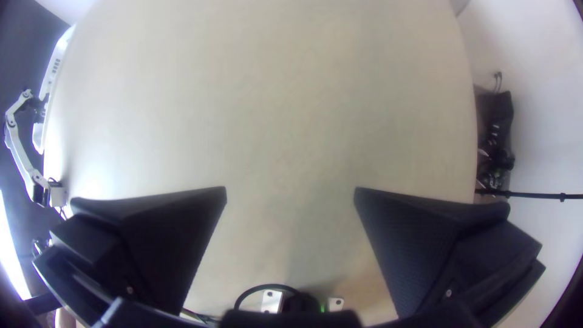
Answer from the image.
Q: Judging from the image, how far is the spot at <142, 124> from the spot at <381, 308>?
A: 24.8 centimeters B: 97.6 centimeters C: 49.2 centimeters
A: C: 49.2 centimeters
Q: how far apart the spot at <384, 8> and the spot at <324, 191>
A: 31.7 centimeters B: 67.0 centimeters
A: A: 31.7 centimeters
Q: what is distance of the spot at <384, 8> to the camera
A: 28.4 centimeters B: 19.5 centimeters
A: A: 28.4 centimeters
